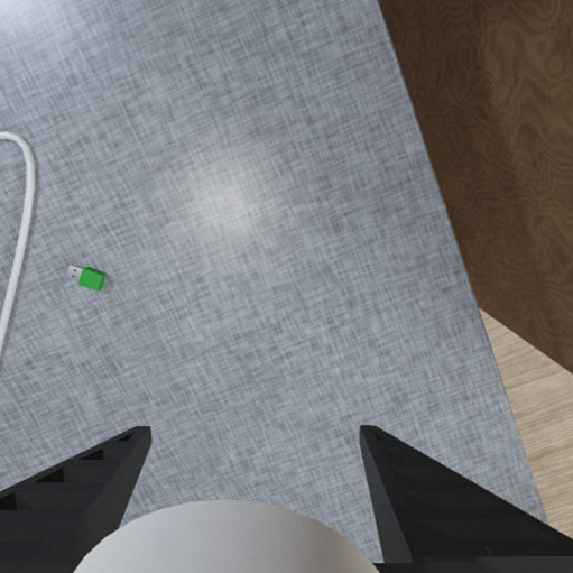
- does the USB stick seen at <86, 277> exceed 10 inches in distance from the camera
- yep
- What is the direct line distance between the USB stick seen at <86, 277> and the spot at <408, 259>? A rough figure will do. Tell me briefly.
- 11 inches
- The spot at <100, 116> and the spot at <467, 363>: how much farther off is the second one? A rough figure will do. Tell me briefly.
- Estimated 2 inches.
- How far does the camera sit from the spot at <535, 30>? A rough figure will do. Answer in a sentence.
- I'd say 20 inches.
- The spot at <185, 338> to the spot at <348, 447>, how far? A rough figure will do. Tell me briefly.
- Best guess: 7 inches.
